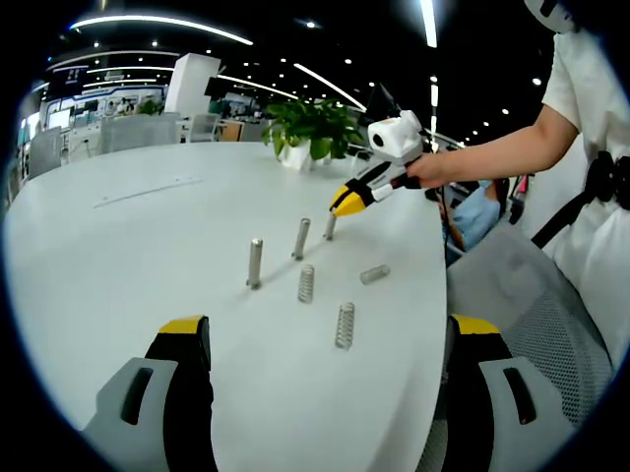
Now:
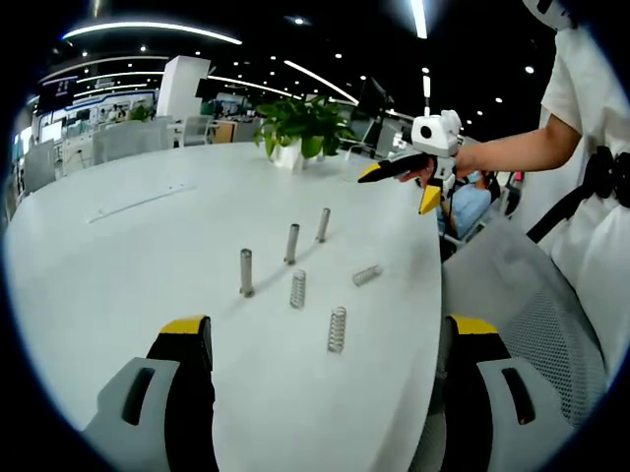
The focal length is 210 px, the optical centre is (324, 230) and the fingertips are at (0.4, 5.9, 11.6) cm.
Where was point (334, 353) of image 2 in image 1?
[342, 348]
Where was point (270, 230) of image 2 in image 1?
[276, 227]
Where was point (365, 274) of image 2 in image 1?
[373, 273]
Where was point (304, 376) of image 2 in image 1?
[310, 371]
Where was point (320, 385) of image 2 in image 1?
[326, 381]
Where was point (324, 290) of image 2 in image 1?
[332, 286]
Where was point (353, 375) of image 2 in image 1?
[360, 371]
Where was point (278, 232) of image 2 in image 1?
[285, 228]
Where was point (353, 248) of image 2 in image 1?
[361, 247]
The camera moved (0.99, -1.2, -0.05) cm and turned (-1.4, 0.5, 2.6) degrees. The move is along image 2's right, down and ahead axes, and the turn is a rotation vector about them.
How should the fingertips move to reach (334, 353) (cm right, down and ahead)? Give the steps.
Same point in image 1: (342, 348)
Lens distortion: too large to triangulate
Depth ≈ 17.6 cm
Right of the camera ≈ 1.0 cm
Down from the camera ≈ 11.8 cm
From the fingertips = (right, down, depth) - fingertips = (1.0, 11.8, 17.6) - (0.4, 5.9, 11.6) = (0.6, 5.9, 6.0) cm
Between the fingers? no
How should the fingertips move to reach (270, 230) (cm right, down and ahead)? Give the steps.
Same point in image 1: (276, 227)
Lens distortion: small
Corrected for the turn = (276, 227) rotated by (1.4, -0.5, -2.6) degrees = (274, 224)
Disparity in y = 224 - 230 = -6 px, too small to triangulate
Depth ≈ 34.4 cm
Right of the camera ≈ -9.1 cm
Down from the camera ≈ 0.1 cm
From the fingertips = (right, down, depth) - fingertips = (-9.1, 0.1, 34.4) - (0.4, 5.9, 11.6) = (-9.5, -5.8, 22.8) cm
Between the fingers? no
